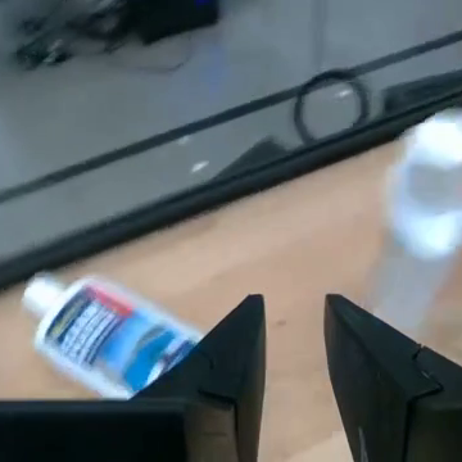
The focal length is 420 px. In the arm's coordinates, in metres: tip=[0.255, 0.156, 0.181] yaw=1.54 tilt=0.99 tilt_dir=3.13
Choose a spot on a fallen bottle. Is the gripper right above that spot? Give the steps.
Fallen bottle: at (107, 336)
Where the gripper would land: (278, 448)
Error right in the picture ~ -0.114 m
Error up in the picture ~ 0.064 m
Picture right, in the arm's axes = (cos(yaw), sin(yaw)) = (cos(1.54), sin(1.54)) = (0.031, 1.000)
Picture up, in the arm's axes = (-sin(yaw), cos(yaw)) = (-1.000, 0.031)
Move = error right * picture right + error up * picture up = -0.114 * (0.031, 1.000) + 0.064 * (-1.000, 0.031) = (-0.068, -0.112) m
New position = tip + move = (0.255, 0.156) + (-0.068, -0.112) = (0.187, 0.044) m
Length of the move = sqrt((-0.068)**2 + (-0.112)**2) = 0.131 m
Lined up (within 0.02 m)? 0.131 >= 0.02, so no
